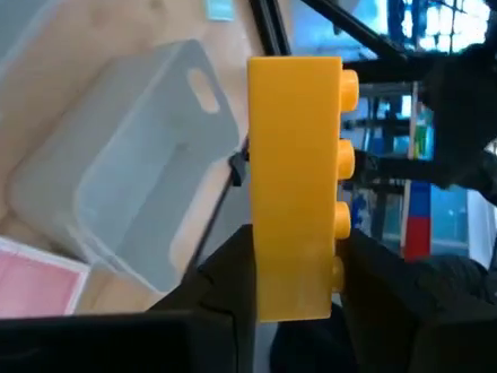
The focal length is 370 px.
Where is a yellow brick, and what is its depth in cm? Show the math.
Position in the image: (294, 170)
Edge pixels: (303, 57), (306, 319)
Size in the image = √((306 - 303)² + (319 - 57)²) = 262 px
Physical size ≈ 6.3 cm
Depth = focal length × physical size / size in the image = 370 × 6.3 / 262 = 8.9 cm
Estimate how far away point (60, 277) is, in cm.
27.6
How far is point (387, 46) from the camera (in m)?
0.58
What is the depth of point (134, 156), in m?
0.36
